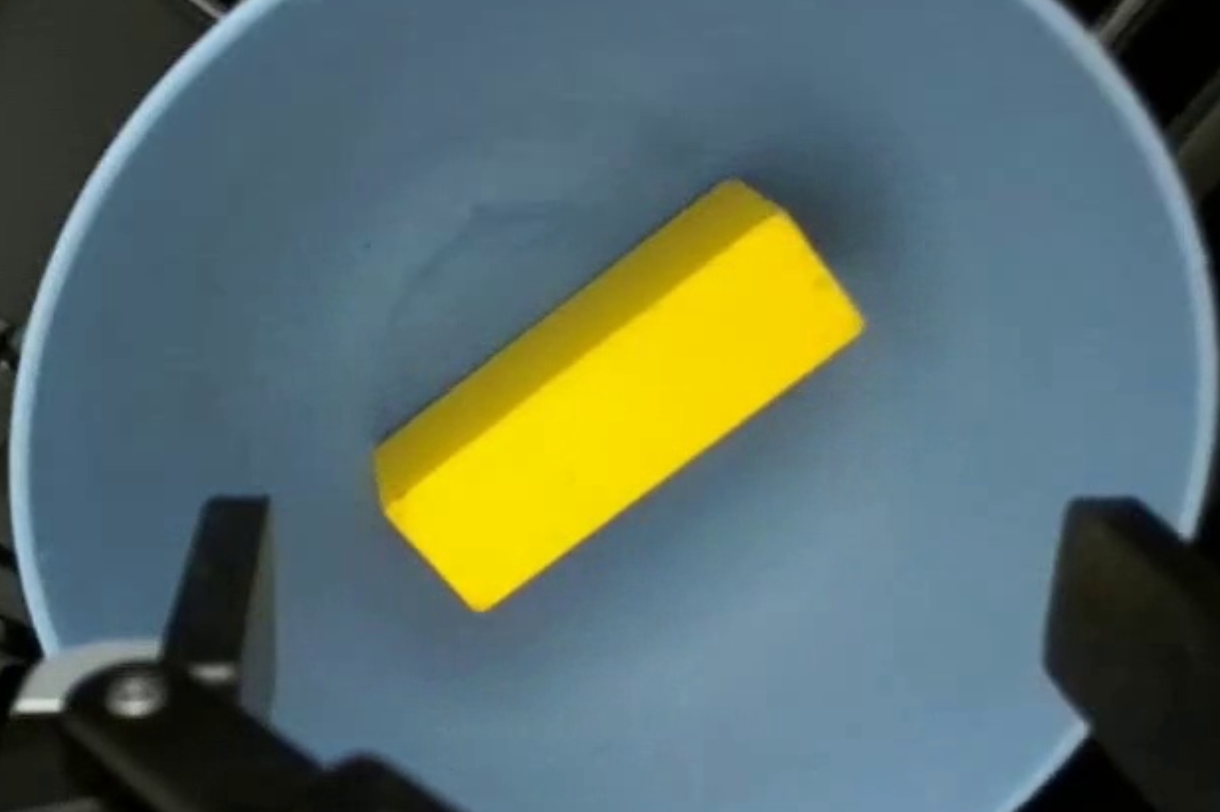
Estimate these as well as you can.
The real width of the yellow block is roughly 1.4 inches.
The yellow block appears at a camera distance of 9.3 inches.
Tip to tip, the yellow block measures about 3.2 inches.
